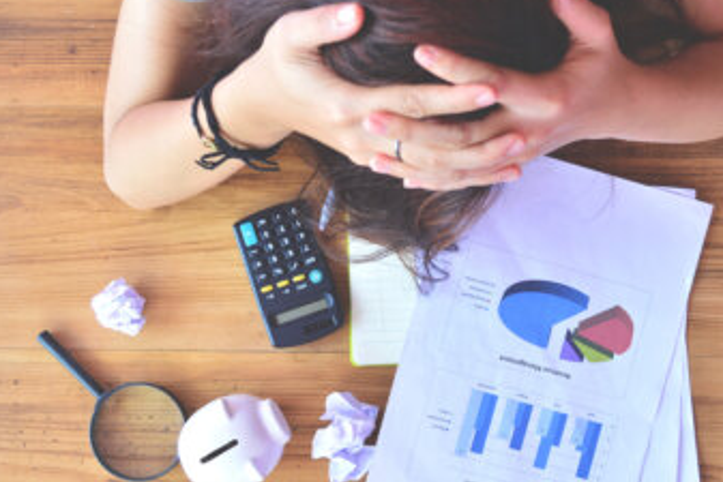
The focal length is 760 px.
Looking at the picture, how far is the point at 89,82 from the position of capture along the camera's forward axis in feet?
2.64

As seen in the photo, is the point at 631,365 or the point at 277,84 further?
the point at 631,365

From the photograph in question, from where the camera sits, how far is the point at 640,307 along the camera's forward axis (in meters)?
0.70

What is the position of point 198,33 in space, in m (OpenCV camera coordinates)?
(-0.14, -0.18, 0.69)

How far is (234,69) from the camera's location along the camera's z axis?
0.58m

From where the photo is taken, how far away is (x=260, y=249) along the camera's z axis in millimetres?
732

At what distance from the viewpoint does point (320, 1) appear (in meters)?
0.44

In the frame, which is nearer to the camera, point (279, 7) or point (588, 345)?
point (279, 7)

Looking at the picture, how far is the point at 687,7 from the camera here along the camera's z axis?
2.23ft

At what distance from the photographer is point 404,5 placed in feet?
1.34

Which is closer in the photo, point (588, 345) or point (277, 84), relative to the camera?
point (277, 84)

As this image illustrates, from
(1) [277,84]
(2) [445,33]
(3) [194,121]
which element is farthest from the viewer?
(3) [194,121]

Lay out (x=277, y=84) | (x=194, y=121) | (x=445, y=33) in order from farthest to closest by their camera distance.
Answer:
1. (x=194, y=121)
2. (x=277, y=84)
3. (x=445, y=33)

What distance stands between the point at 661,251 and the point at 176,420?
0.49 meters

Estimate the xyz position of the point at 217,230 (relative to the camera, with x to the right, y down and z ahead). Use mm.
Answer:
(-140, -9, 759)

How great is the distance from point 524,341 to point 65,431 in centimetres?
45

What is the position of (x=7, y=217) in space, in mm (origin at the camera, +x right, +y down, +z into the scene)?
(-351, -21, 783)

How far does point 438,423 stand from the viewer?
698mm

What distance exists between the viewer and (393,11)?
0.41 meters

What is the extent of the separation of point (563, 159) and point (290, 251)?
0.92ft

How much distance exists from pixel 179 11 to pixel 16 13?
0.25m

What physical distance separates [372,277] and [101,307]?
257 mm

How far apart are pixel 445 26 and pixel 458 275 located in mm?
342
